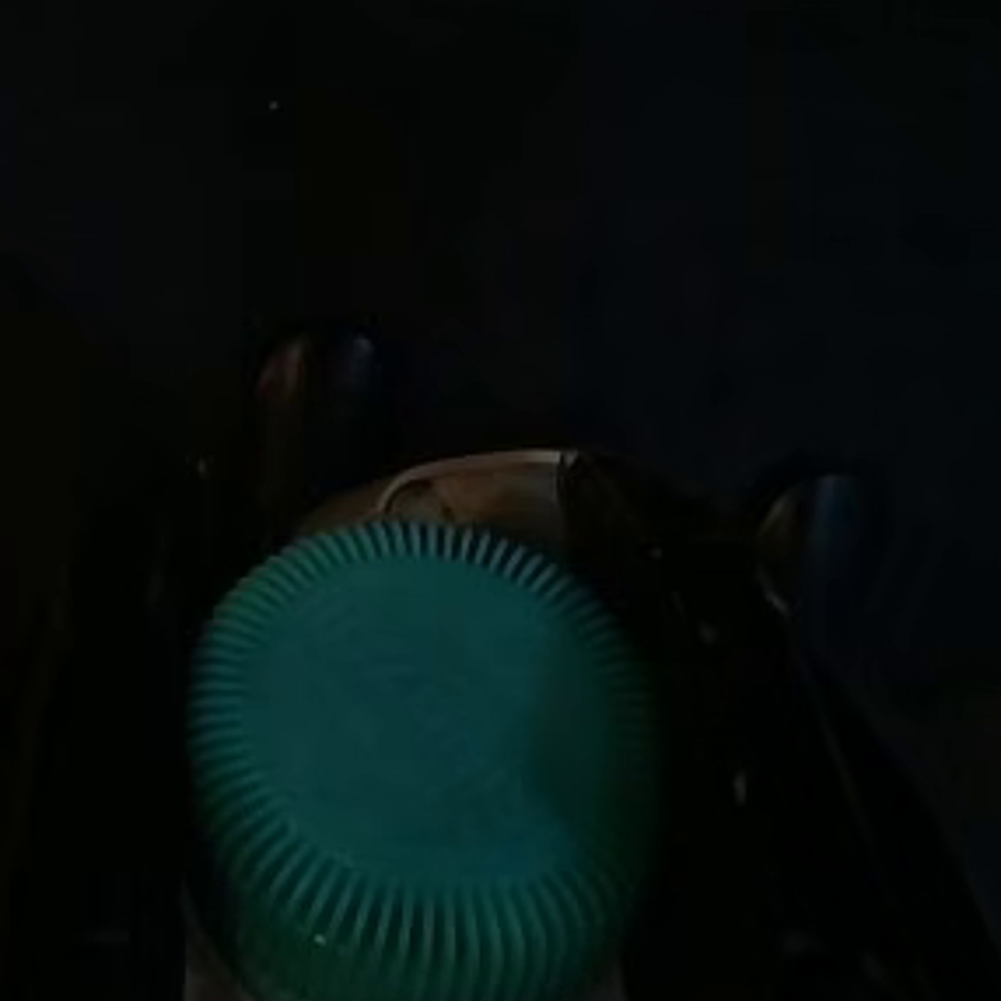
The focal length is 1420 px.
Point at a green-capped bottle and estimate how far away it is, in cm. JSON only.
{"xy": [418, 782], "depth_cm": 7.8}
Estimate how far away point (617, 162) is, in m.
0.611
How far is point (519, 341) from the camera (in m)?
0.616
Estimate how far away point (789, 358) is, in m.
0.631
